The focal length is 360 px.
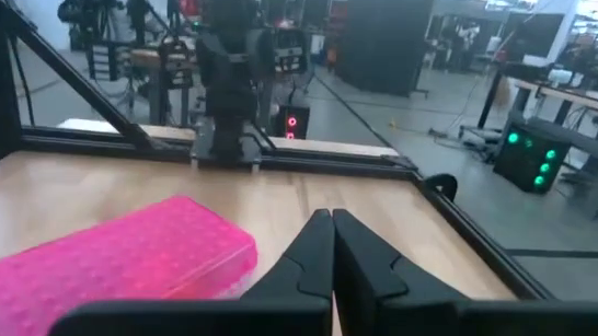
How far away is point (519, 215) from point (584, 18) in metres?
2.492

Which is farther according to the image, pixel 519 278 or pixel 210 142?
pixel 210 142

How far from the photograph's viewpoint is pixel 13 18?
0.511m

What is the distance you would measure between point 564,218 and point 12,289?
3303 millimetres

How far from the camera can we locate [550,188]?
3.099 m

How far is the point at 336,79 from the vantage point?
5.424 m

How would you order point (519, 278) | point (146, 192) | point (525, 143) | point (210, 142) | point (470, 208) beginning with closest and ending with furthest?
point (519, 278), point (146, 192), point (210, 142), point (470, 208), point (525, 143)

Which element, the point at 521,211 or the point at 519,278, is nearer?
the point at 519,278

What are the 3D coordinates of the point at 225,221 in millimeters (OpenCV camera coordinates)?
(-77, 56, 368)

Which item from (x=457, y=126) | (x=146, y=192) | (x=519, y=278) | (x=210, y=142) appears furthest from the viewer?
(x=457, y=126)

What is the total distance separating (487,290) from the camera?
0.424m

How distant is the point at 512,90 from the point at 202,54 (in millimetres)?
4398

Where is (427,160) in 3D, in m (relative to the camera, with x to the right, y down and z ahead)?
(1.259, -0.075, 3.469)

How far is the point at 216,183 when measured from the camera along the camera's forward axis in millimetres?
584

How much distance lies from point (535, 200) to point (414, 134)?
1.597m

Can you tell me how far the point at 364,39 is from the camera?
17.135 ft

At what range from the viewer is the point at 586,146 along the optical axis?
282.4 centimetres

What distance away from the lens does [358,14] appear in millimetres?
5106

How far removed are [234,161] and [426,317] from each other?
596mm

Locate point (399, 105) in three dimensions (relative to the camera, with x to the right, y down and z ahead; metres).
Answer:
(1.438, -0.896, 5.095)

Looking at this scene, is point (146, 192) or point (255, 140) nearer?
point (146, 192)

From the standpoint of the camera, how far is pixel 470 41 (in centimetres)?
500.8

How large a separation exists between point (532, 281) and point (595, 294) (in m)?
2.003
